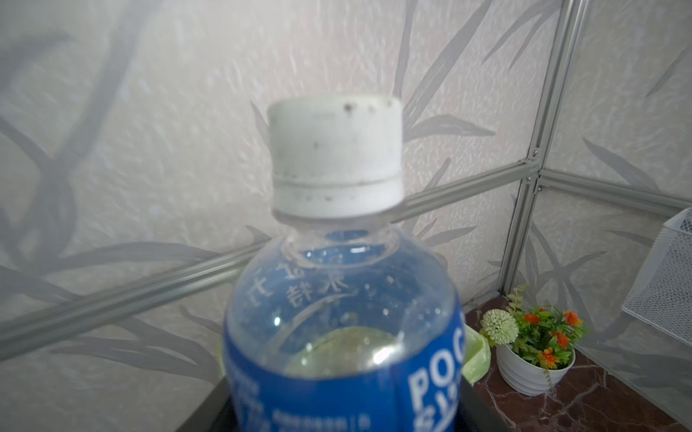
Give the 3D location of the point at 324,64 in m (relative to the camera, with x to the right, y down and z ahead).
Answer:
(-0.030, -0.207, 0.355)

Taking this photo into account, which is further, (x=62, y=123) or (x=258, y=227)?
(x=258, y=227)

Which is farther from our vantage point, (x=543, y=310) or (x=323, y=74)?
(x=543, y=310)

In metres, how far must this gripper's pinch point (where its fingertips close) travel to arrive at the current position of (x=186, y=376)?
0.49

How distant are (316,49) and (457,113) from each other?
1.011ft

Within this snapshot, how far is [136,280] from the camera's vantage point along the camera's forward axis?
1.141 ft

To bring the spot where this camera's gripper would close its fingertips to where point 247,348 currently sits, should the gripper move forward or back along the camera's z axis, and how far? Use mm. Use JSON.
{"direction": "back", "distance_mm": 29}

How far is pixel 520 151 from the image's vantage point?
616mm

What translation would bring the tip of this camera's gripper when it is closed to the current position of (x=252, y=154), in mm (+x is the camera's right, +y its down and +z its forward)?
(-135, -134, 262)

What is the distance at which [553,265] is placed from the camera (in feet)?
2.16

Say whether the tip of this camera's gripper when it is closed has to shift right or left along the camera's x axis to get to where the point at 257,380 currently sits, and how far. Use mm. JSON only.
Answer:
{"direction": "left", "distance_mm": 21}

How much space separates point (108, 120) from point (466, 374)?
491mm

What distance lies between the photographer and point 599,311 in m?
0.59

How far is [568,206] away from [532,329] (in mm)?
304

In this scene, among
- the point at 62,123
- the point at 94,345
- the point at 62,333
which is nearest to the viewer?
the point at 62,123

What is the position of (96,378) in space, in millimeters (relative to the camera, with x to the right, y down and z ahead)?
(-377, 232, 368)

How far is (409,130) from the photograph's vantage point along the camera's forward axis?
0.46 meters

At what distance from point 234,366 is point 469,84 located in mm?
568

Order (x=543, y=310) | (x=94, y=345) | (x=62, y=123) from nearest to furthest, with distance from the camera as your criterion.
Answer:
(x=62, y=123) < (x=94, y=345) < (x=543, y=310)

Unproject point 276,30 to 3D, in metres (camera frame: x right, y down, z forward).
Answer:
(-0.088, -0.225, 0.316)

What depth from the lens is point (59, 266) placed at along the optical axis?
30.4cm

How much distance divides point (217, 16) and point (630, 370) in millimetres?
992

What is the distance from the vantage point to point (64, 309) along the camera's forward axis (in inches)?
12.61

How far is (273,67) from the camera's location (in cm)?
33.0

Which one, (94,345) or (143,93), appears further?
(94,345)

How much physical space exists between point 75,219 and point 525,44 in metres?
0.80

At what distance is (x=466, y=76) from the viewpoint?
1.537 feet
